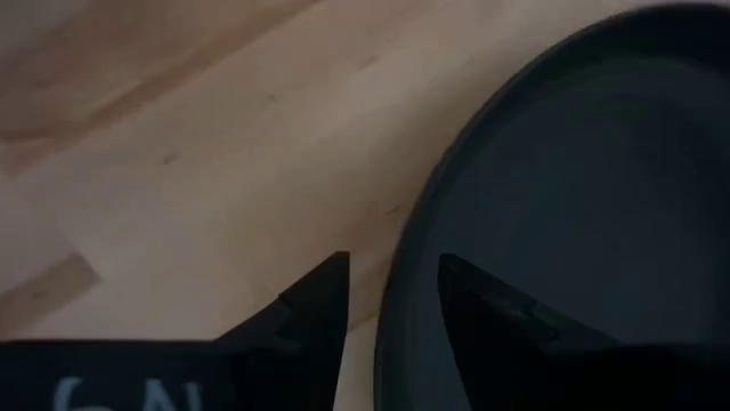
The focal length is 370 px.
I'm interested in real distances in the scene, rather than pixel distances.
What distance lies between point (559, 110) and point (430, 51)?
5.6cm

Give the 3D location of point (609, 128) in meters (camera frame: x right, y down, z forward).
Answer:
(0.099, -0.033, 0.149)

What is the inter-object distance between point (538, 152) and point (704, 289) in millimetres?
120

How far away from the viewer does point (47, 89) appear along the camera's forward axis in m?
0.102

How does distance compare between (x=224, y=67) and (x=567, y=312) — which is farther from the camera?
(x=567, y=312)

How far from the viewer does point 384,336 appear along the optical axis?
13.7 centimetres

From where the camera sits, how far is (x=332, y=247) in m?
0.132

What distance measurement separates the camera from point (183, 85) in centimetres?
11.1

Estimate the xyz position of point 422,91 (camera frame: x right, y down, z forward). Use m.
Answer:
(0.020, -0.041, 0.131)

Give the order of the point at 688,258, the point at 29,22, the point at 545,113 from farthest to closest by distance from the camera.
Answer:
the point at 688,258
the point at 545,113
the point at 29,22

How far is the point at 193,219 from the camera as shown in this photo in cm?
11.8

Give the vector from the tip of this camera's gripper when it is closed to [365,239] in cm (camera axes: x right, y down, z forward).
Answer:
(-1.1, -0.8, 2.5)

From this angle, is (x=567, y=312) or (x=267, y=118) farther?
(x=567, y=312)

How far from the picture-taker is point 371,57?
0.124m

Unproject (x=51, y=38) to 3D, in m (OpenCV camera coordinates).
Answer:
(-0.087, -0.047, 0.101)

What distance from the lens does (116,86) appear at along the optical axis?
0.106 meters

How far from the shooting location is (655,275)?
16.8 cm

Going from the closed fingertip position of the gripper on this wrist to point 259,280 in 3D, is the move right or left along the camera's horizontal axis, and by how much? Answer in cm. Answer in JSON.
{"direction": "left", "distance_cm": 4.7}

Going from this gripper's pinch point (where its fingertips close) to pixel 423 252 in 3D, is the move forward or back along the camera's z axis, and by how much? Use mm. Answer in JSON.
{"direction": "forward", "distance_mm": 27}

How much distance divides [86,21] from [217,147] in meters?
0.048

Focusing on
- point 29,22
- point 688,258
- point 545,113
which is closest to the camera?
point 29,22

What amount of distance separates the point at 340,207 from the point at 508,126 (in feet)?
0.228

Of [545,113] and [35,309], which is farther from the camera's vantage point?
[545,113]

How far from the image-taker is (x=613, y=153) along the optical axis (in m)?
0.152

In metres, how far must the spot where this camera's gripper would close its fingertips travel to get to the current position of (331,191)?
0.039

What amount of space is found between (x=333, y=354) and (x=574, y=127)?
5.03 inches
